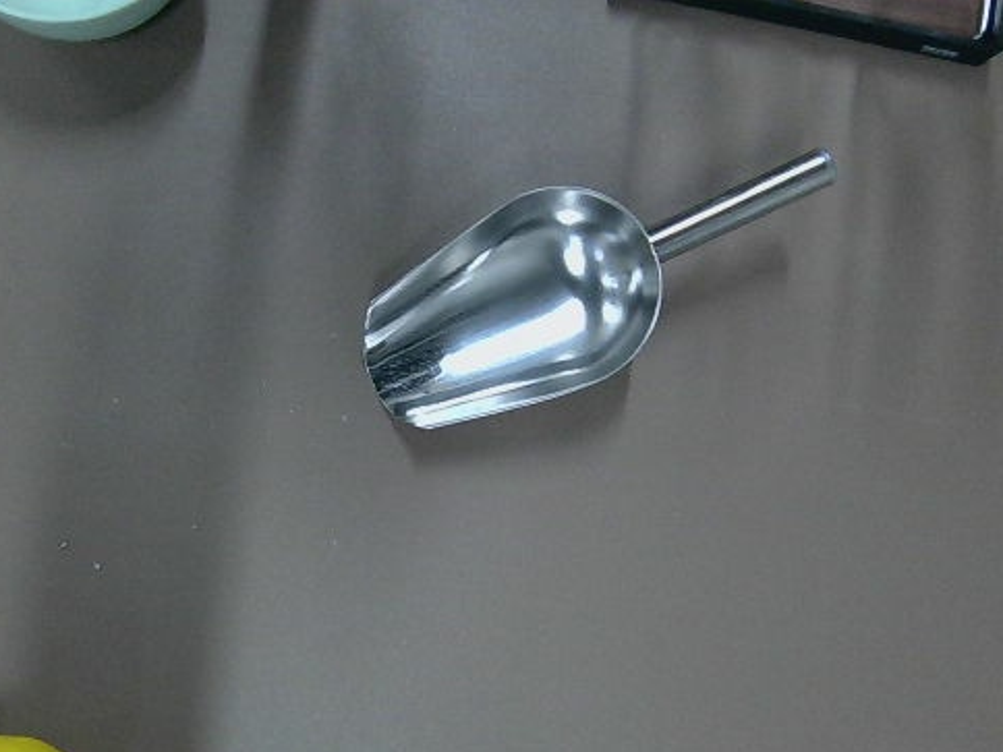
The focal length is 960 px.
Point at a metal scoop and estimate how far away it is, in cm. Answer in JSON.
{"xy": [519, 307], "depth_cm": 47.6}
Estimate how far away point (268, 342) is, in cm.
49.1
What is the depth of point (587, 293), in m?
0.476
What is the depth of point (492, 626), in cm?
48.9
